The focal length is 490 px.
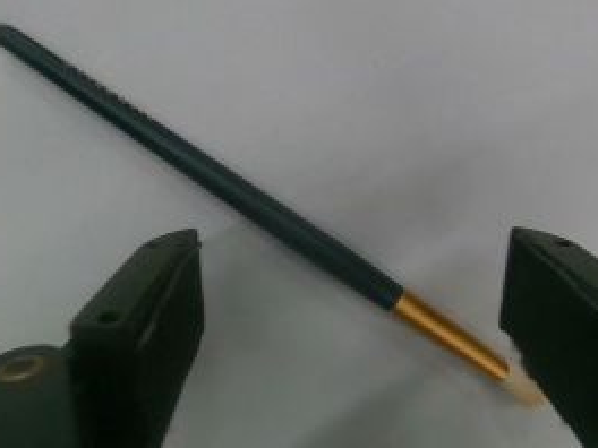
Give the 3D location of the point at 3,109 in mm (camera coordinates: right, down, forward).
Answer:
(-67, -26, 112)

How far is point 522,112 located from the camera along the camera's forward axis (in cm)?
13.3

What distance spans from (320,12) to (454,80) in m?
0.04

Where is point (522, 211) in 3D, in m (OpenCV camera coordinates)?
(0.061, -0.003, 0.134)

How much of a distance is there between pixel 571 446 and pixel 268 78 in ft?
0.44

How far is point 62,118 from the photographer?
0.11m

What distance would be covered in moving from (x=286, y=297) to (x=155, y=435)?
0.06 m

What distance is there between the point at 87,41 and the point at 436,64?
0.09m

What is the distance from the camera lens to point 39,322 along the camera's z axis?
11.4 centimetres

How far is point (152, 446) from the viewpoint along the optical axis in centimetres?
6.8

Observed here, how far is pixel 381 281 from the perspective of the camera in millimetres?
123

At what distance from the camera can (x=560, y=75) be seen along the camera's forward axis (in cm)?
13.4

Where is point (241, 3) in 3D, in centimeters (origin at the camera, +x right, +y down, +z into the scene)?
(-1.4, -5.4, 12.0)

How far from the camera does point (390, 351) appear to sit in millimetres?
129

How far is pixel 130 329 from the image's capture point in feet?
0.21

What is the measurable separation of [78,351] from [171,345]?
0.02 metres

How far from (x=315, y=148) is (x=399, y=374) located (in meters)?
0.06

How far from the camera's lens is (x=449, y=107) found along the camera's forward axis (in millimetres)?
129
